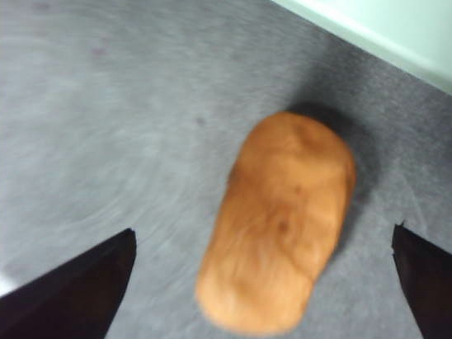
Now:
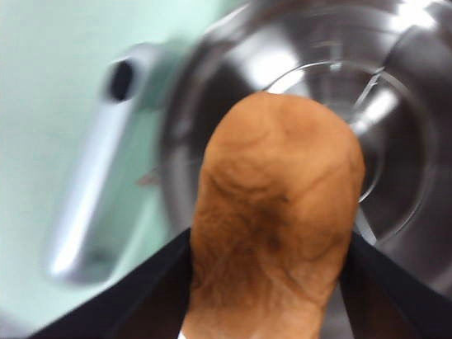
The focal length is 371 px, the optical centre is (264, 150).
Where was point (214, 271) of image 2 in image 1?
moved
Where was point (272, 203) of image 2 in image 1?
moved
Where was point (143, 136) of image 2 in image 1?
out of view
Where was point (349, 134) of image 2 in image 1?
moved
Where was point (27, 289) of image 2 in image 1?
out of view
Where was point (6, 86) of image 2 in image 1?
out of view
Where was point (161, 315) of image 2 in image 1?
on the gripper
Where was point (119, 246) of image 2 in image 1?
out of view
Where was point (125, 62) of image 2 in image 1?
out of view
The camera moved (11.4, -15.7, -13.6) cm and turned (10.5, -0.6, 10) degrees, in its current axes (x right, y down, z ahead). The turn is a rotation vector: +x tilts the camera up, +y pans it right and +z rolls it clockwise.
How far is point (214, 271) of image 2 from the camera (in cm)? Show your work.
In image 1: it moved, so can't triangulate
Estimated depth ≈ 10.6 cm
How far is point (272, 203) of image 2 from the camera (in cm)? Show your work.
In image 1: it moved, so can't triangulate
Estimated depth ≈ 10.2 cm
